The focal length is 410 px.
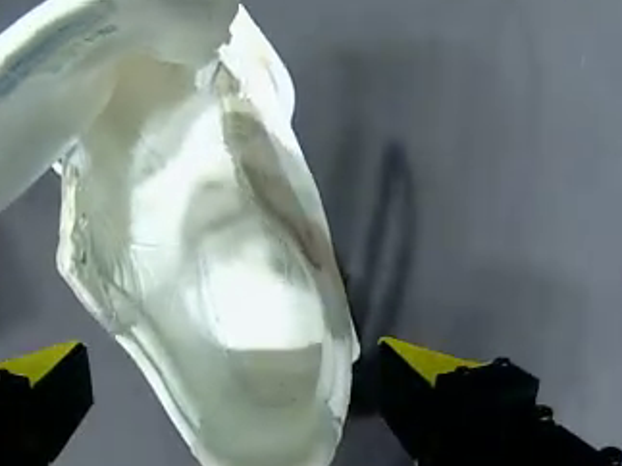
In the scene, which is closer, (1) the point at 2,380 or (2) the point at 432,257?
(1) the point at 2,380

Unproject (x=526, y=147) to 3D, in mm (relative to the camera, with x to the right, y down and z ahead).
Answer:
(141, -51, 233)

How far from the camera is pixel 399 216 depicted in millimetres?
232

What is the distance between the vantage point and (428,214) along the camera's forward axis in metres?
0.23

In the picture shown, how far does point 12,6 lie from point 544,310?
428 millimetres

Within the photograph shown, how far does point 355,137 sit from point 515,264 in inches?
5.19

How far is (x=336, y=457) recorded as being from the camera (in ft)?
0.81

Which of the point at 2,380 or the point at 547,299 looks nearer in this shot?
the point at 2,380

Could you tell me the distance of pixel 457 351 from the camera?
0.24 meters

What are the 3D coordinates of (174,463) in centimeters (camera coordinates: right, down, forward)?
(-8.6, 16.3, 24.1)

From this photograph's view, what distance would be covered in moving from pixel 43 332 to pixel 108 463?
11.0 centimetres

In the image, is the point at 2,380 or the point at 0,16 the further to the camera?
the point at 0,16

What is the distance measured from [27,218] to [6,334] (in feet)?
0.29

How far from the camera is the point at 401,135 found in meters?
0.23

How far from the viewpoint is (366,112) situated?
22.4 centimetres

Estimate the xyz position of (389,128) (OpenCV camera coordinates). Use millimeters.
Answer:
(46, -59, 226)

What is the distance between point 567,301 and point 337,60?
22.5 centimetres

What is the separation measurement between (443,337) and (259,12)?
8.89 inches

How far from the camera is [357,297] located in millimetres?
235

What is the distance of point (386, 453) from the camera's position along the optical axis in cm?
25.0

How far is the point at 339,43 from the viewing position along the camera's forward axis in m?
0.22
